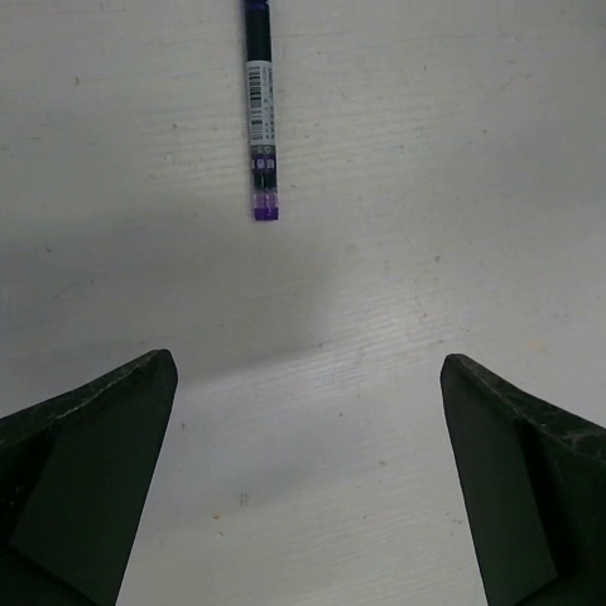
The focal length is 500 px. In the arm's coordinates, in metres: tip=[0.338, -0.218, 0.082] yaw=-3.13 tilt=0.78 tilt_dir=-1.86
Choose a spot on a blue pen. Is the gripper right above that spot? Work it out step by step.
Blue pen: at (259, 24)
Going straight down, the gripper lands at: (271, 327)
Error right in the picture ≈ -0.005 m
Error up in the picture ≈ 0.114 m
Picture right, in the arm's axes = (cos(yaw), sin(yaw)) = (cos(-3.13), sin(-3.13)) = (-1.000, -0.012)
Picture up, in the arm's axes = (-sin(yaw), cos(yaw)) = (0.012, -1.000)
Move = error right × picture right + error up × picture up = -0.005 × (-1.000, -0.012) + 0.114 × (0.012, -1.000) = (0.006, -0.114) m
Target = tip + move = (0.338, -0.218) + (0.006, -0.114) = (0.344, -0.332) m
Length of the move = √(0.006² + (-0.114)²) = 0.114 m
Lined up (within 0.02 m)? 0.114 ≥ 0.02, so no
